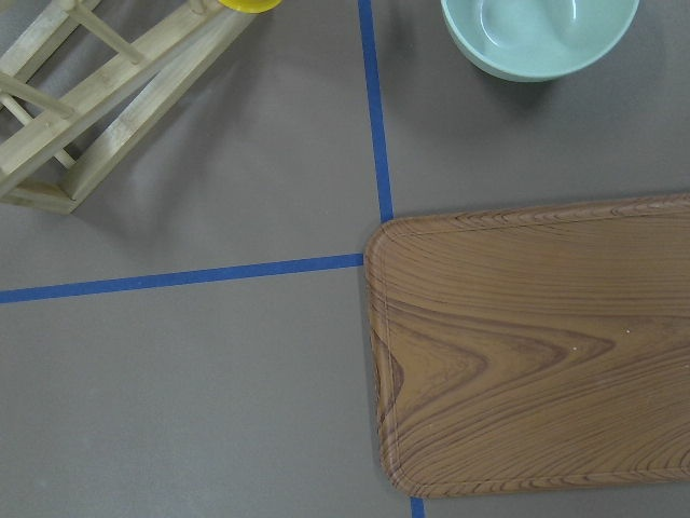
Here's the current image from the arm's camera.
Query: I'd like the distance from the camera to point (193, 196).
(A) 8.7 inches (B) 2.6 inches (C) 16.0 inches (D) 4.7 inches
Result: C
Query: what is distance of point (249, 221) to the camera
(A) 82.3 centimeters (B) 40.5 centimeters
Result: B
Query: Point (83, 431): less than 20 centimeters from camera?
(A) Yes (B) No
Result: B
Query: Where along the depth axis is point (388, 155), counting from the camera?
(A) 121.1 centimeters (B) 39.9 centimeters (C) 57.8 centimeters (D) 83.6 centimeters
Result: B
